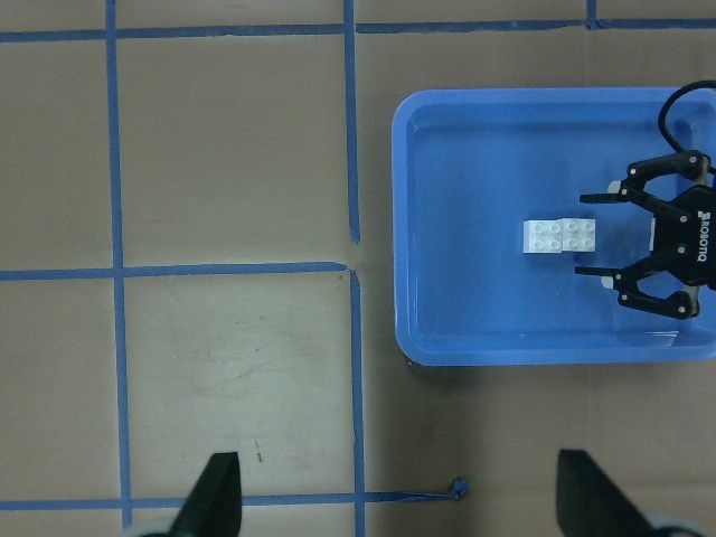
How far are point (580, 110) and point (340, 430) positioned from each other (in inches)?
15.80

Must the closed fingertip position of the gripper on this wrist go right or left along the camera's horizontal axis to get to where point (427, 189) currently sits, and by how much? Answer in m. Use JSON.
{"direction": "right", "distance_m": 0.056}

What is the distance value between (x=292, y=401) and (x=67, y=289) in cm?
25.6

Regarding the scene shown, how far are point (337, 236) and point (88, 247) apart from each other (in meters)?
0.25

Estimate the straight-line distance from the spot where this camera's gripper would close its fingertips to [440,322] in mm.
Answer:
378

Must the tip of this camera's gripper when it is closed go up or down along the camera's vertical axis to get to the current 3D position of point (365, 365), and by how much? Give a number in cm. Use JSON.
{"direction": "down", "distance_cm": 4.0}

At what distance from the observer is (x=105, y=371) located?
20.90 inches

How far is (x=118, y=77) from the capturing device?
52.5 centimetres

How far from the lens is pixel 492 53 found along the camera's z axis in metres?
0.53

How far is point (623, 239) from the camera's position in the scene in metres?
0.53

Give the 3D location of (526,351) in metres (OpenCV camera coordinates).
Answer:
(0.160, 0.079, 0.503)

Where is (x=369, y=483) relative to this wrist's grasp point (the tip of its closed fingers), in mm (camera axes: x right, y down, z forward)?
(-3, 163, 376)

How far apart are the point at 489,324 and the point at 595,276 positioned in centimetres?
12.0

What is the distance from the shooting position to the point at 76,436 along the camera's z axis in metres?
0.53

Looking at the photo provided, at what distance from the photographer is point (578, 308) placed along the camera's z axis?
533 mm

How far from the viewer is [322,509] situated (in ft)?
1.76

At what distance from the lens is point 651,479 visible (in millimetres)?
538

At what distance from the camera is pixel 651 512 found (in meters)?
0.54

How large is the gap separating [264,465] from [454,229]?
31.2 cm

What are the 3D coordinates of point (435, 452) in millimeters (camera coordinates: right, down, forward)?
(77, 188, 536)

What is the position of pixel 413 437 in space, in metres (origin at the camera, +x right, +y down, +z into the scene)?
(0.054, 0.173, 0.535)

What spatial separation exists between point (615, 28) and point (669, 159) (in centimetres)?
17.3
